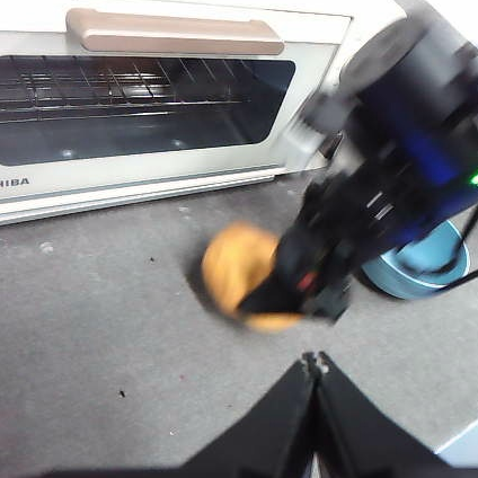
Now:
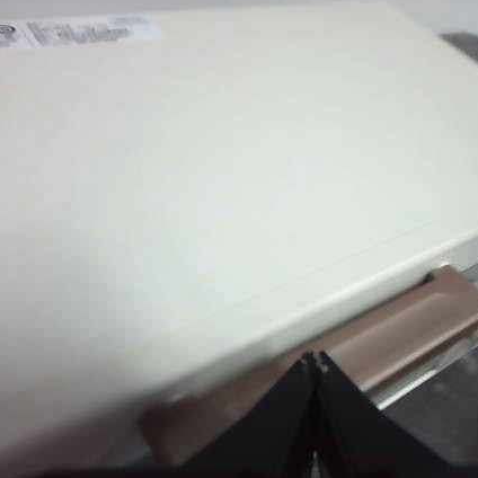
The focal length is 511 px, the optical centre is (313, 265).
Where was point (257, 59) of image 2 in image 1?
out of view
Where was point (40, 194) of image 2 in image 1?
out of view
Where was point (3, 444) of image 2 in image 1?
out of view
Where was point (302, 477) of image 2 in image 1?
on the gripper
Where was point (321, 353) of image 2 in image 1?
on the gripper
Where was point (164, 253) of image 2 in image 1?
out of view
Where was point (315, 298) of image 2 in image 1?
out of view
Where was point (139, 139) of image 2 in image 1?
out of view
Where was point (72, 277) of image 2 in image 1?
out of view
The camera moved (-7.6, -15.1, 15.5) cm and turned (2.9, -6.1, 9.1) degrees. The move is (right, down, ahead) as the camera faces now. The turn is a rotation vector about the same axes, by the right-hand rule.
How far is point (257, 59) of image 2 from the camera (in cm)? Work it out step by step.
In image 1: out of view, so can't triangulate
Estimated depth ≈ 28.5 cm
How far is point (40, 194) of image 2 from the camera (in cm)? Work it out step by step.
In image 1: out of view, so can't triangulate
Estimated depth ≈ 18.1 cm
